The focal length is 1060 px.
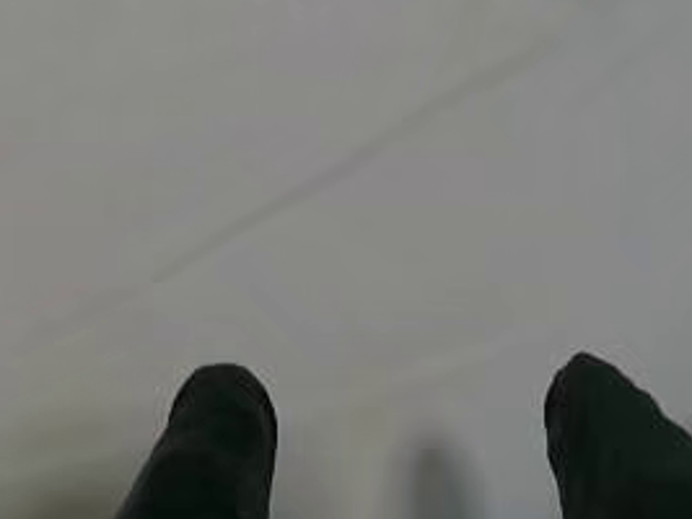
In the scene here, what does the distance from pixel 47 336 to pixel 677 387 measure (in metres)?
0.108

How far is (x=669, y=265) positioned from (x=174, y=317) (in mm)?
90

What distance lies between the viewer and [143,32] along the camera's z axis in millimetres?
192

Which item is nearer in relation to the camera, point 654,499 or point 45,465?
point 654,499

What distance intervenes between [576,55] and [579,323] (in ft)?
0.181

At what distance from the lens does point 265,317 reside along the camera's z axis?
175mm

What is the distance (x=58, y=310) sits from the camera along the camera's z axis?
0.558 ft

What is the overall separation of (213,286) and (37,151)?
0.039 meters

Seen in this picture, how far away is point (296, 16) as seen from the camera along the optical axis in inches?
7.82

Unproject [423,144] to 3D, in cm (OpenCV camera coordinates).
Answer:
(1.4, -2.1, 19.2)

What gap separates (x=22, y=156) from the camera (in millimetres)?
179

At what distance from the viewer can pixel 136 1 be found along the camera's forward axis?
195 millimetres

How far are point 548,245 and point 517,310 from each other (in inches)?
0.56

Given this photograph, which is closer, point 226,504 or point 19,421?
point 226,504

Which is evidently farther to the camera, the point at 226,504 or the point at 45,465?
the point at 45,465

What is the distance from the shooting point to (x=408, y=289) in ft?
0.596

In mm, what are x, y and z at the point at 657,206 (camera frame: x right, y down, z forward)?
(58, -10, 196)

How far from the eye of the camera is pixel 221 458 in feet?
0.282

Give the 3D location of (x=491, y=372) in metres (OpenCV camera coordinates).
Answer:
(0.025, 0.019, 0.179)

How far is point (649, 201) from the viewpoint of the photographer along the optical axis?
0.643 ft
